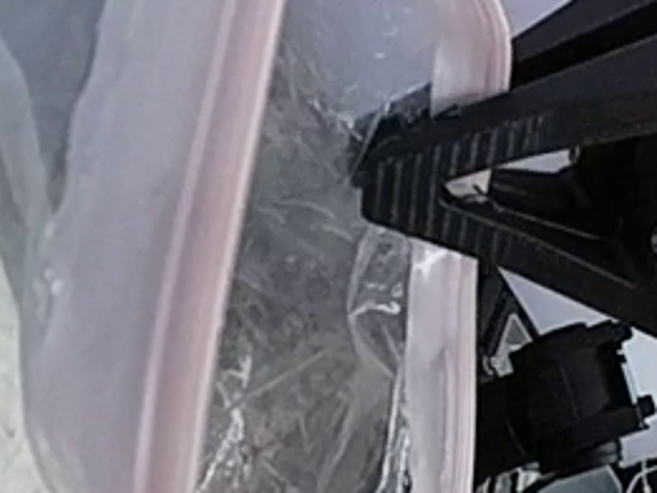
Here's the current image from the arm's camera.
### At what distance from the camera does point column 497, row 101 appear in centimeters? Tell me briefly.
Around 16.1 cm.

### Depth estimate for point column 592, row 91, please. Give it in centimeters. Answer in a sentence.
That's 15.5 cm.

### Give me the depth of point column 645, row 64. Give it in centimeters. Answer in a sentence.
Its depth is about 15.5 cm.

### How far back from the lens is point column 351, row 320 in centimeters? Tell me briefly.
Roughly 17.8 cm from the viewpoint.

